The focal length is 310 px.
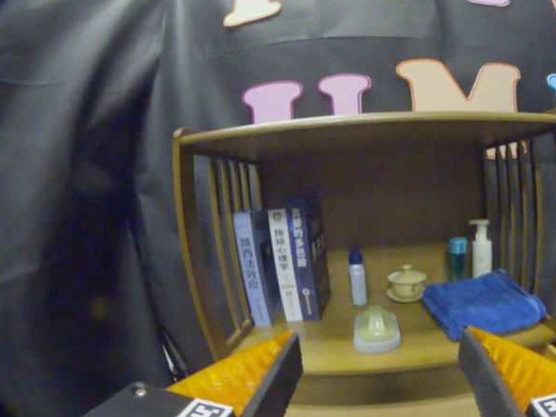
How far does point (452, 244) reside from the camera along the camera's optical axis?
0.61 metres

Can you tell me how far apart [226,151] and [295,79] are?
407 mm

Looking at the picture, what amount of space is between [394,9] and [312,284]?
93.0 centimetres

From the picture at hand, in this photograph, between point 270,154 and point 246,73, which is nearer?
point 270,154

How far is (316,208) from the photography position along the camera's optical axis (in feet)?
2.36

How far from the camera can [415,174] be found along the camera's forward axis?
2.302ft

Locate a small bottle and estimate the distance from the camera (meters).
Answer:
(357,275), 0.652 meters

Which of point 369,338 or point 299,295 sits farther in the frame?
point 299,295

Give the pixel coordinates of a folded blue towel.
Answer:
[482,303]

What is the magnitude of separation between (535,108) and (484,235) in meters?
0.51

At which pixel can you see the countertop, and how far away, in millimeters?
[326,353], 465 millimeters

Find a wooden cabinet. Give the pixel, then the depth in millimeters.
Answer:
[195,245], 468 millimeters

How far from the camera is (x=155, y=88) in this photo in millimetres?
800

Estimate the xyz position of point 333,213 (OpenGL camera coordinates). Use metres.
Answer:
(0.138, -0.013, -0.765)

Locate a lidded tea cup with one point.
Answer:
(407,282)

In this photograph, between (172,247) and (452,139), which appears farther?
(172,247)

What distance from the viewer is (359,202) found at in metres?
0.74

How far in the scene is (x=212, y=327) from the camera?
1.536 feet

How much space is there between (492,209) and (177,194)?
0.68m

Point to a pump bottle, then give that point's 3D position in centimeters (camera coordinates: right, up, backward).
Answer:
[482,248], at (44.7, -10.2, -57.1)

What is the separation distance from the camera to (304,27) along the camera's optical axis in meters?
0.81

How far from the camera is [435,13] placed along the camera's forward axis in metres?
0.69

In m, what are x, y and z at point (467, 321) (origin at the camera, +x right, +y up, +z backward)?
(0.286, -0.210, -0.389)
